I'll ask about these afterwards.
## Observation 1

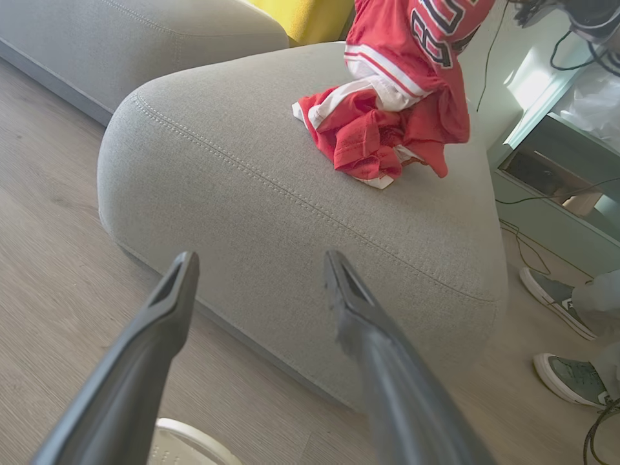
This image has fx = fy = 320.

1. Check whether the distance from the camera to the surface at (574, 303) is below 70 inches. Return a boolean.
True
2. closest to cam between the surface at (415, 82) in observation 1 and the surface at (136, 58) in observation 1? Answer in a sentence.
Of the surface at (415, 82) in observation 1 and the surface at (136, 58) in observation 1, the lower depth value goes to the surface at (415, 82) in observation 1.
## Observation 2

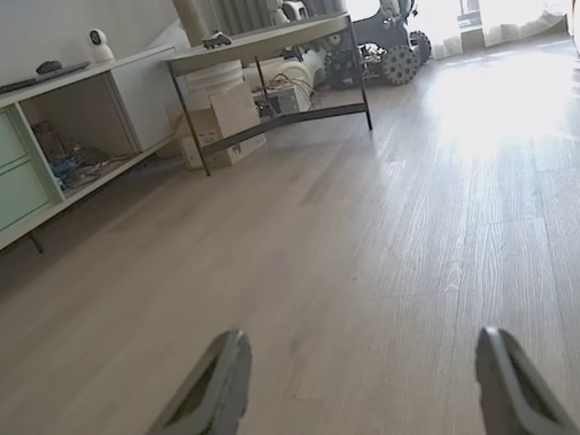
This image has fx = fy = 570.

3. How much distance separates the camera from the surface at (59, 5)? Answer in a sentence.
Relative to the camera, the surface at (59, 5) sits at a depth of 101.1 inches.
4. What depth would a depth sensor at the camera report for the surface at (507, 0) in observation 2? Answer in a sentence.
Judging by eye, the surface at (507, 0) in observation 2 is 136.9 inches from the camera.
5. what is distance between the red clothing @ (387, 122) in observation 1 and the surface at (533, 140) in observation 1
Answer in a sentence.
A straight line from the red clothing @ (387, 122) in observation 1 to the surface at (533, 140) in observation 1 would be 49.3 inches long.
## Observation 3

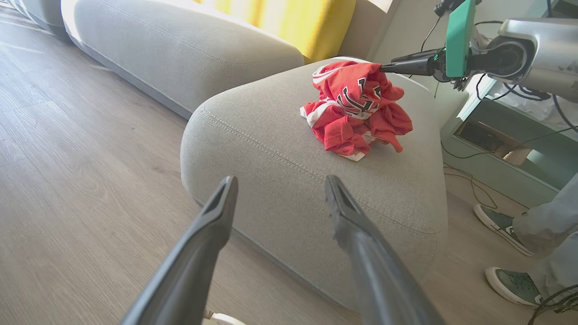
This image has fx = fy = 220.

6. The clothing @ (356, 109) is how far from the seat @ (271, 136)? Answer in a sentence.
The segment joining the seat @ (271, 136) and the clothing @ (356, 109) has a length of 6.2 inches.
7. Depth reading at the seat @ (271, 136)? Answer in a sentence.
The distance between the lens and the seat @ (271, 136) is 16.1 inches.
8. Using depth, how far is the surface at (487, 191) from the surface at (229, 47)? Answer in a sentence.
In the real scene, the surface at (487, 191) and the surface at (229, 47) are separated by 59.3 inches, point to point.
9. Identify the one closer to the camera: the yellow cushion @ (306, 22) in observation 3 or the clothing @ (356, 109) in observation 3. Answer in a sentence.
The yellow cushion @ (306, 22) in observation 3 and the clothing @ (356, 109) in observation 3 differ in depth, and the closer of them is the clothing.
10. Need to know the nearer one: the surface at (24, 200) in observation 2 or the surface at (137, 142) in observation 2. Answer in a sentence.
Of the surface at (24, 200) in observation 2 and the surface at (137, 142) in observation 2, the one in front from the camera's view is the surface at (24, 200) in observation 2.
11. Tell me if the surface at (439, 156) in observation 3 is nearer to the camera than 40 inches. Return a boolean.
True
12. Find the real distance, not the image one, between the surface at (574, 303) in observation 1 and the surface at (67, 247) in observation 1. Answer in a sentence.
The straight-line distance between the surface at (574, 303) in observation 1 and the surface at (67, 247) in observation 1 is 52.8 inches.
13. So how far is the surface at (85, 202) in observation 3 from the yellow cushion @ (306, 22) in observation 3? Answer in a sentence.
A straight line from the surface at (85, 202) in observation 3 to the yellow cushion @ (306, 22) in observation 3 would be 42.2 inches long.
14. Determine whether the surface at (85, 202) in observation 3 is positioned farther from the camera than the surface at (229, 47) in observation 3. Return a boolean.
False
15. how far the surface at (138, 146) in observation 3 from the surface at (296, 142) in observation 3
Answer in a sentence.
From the surface at (138, 146) in observation 3 to the surface at (296, 142) in observation 3 it is 25.3 inches.
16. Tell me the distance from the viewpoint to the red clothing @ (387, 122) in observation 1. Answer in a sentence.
The depth of the red clothing @ (387, 122) in observation 1 is 13.8 inches.
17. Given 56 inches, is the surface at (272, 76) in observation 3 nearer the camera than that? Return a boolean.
True
